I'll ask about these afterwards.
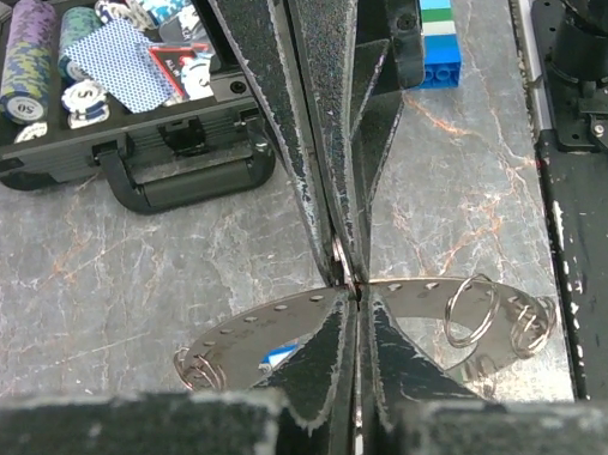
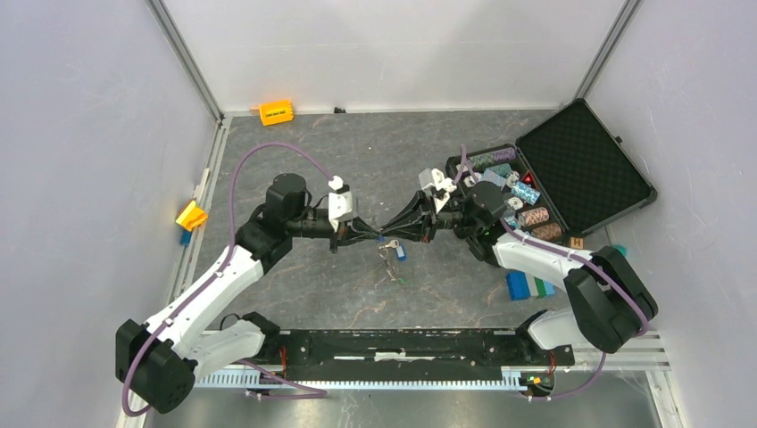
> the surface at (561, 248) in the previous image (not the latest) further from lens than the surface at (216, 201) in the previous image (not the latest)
No.
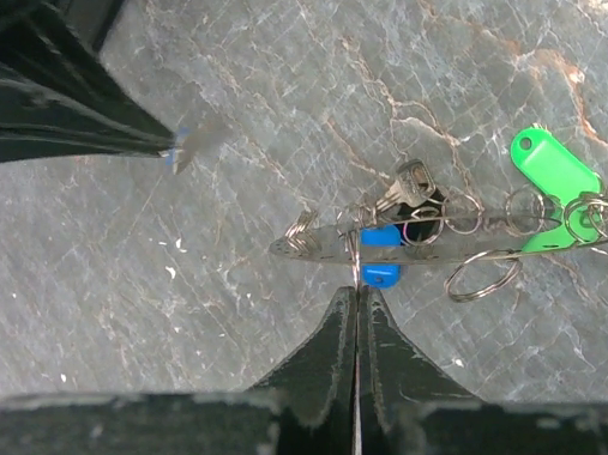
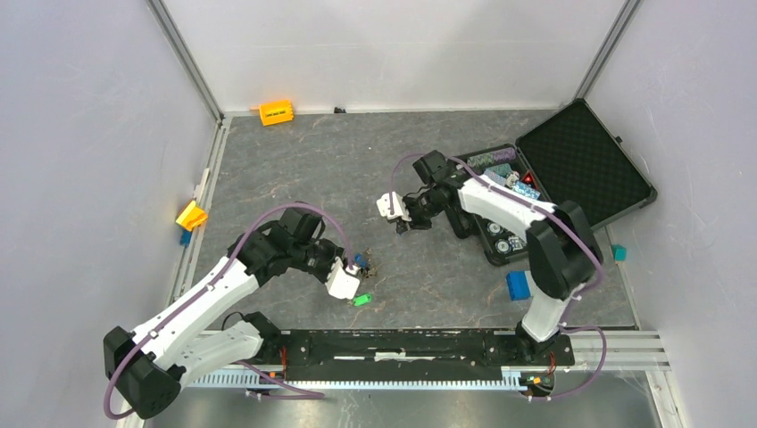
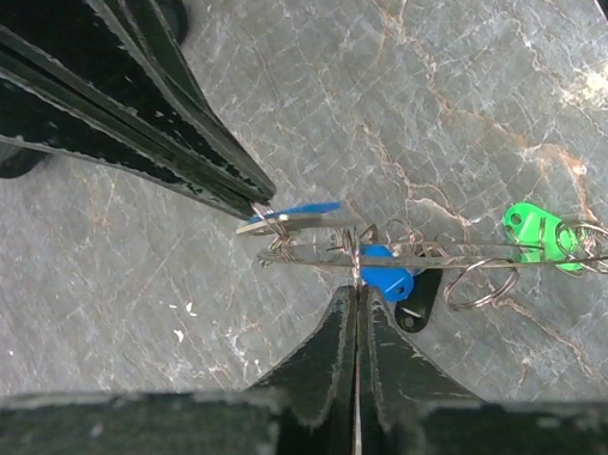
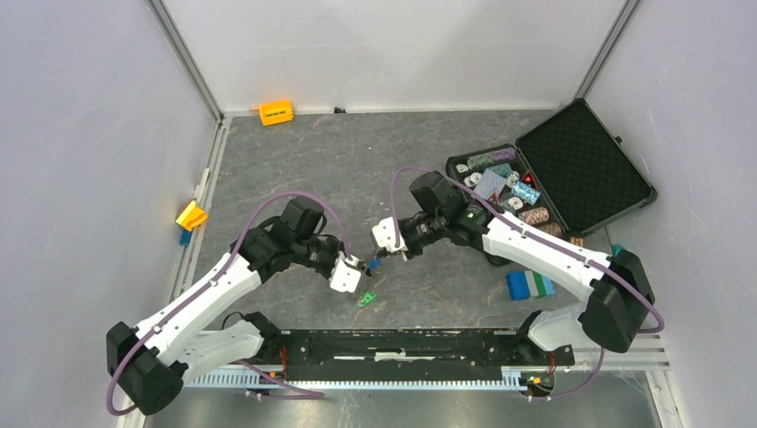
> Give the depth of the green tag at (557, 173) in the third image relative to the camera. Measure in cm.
23.5 centimeters.
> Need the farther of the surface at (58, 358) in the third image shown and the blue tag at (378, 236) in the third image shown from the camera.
The surface at (58, 358) in the third image shown.
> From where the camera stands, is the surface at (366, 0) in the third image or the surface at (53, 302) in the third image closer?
The surface at (366, 0) in the third image.
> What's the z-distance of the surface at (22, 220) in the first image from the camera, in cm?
48.4 centimeters.
